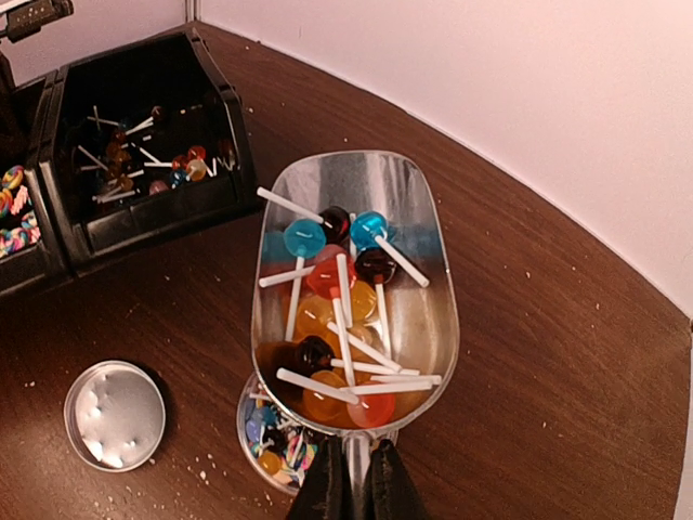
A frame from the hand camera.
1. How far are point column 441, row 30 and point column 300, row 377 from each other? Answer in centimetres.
51 centimetres
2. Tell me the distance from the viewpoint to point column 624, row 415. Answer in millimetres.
308 millimetres
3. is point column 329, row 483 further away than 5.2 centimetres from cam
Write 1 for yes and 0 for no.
1
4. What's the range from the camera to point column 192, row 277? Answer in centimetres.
31 centimetres
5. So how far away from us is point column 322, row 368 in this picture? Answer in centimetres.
11 centimetres
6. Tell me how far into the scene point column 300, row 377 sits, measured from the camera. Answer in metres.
0.10 metres
